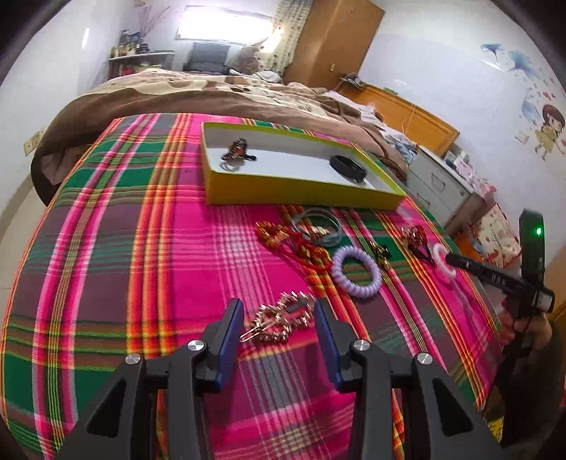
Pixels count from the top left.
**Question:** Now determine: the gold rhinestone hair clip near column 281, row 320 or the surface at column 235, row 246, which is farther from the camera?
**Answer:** surface at column 235, row 246

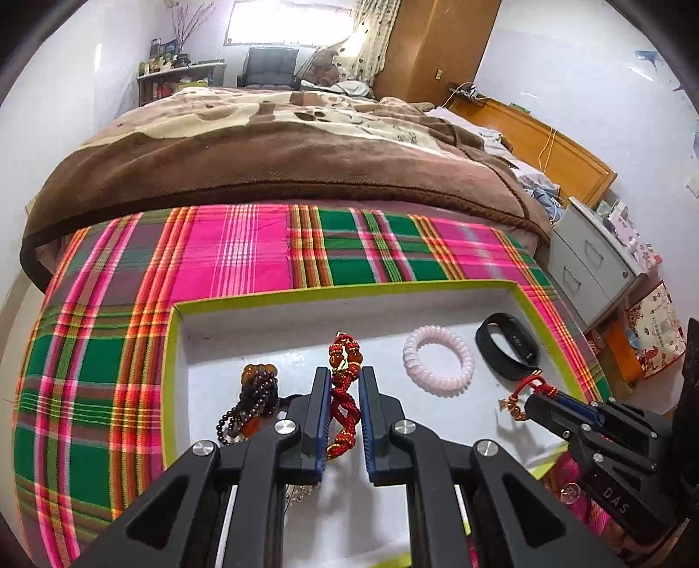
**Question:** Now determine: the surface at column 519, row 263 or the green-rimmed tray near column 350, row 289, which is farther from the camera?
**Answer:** surface at column 519, row 263

